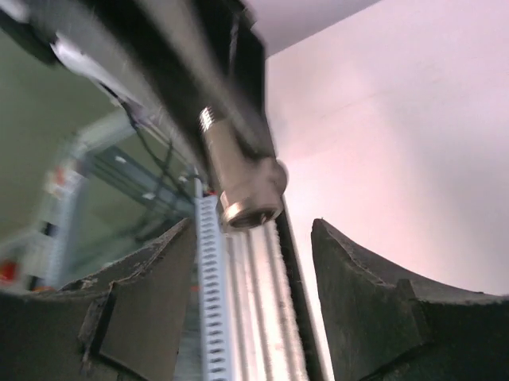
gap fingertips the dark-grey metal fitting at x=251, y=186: 28 mm.
